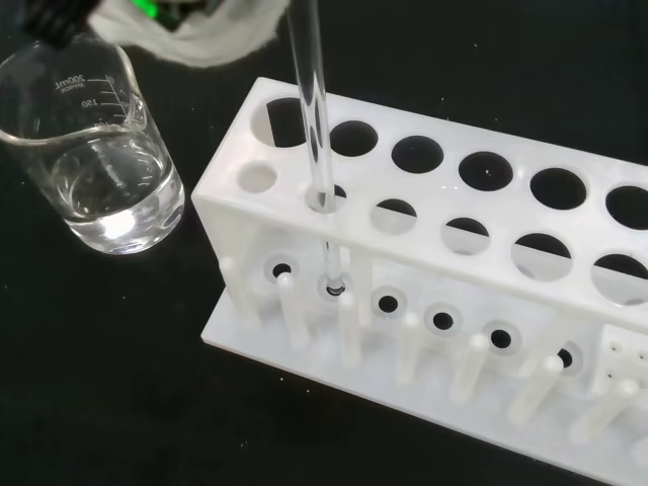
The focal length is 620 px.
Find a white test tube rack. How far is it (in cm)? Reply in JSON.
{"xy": [447, 331], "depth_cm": 30.4}
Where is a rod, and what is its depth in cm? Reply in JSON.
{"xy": [318, 156], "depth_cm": 21.3}
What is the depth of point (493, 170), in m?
0.355
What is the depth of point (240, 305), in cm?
28.8
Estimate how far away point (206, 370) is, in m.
0.307
